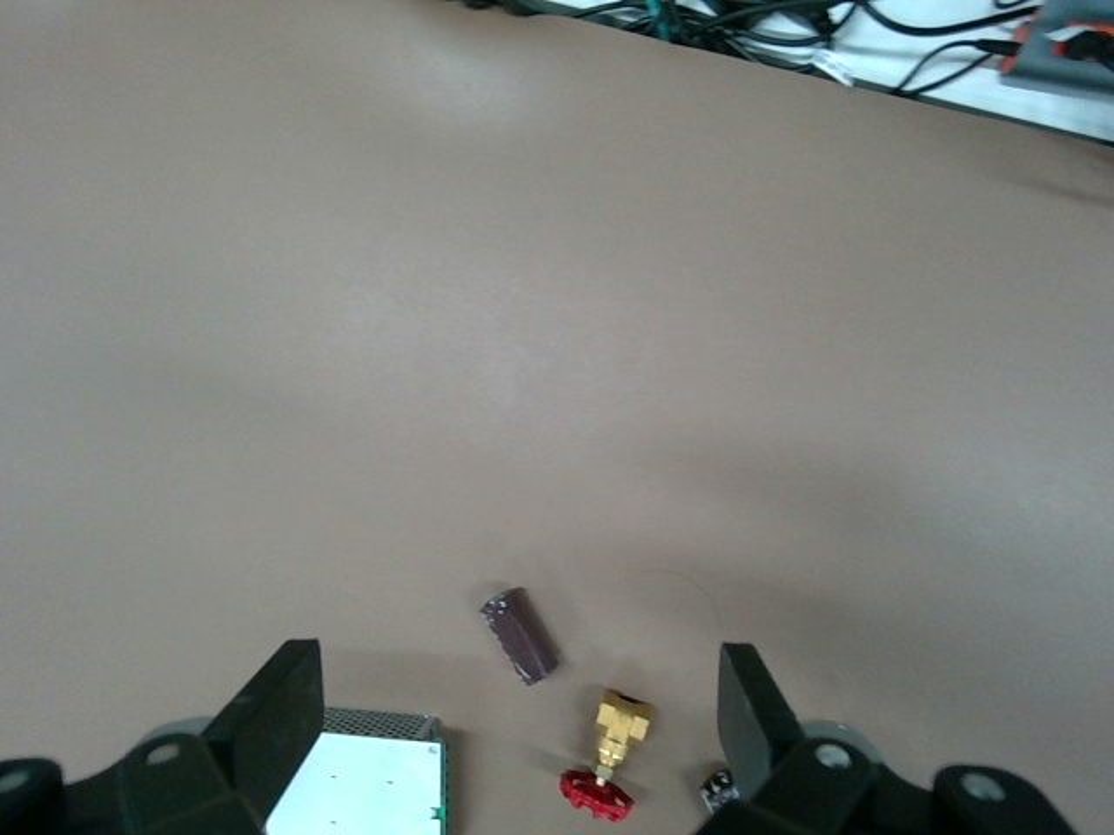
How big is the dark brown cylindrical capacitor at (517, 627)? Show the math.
Actual size ≈ 6.3 cm
Endpoints: (499, 595), (545, 675)
Size in the image = √((545 - 499)² + (675 - 595)²) = 92 px
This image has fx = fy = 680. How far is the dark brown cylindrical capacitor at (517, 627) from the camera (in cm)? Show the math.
Depth = focal length × actual size / size in the image = 680 × 6.3 / 92 = 46.6 cm
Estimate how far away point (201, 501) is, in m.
0.52
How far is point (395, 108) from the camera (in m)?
0.49
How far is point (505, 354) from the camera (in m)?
0.49
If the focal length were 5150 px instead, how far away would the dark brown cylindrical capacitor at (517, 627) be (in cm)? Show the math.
Depth = focal length × actual size / size in the image = 5150 × 6.3 / 92 = 352.7 cm
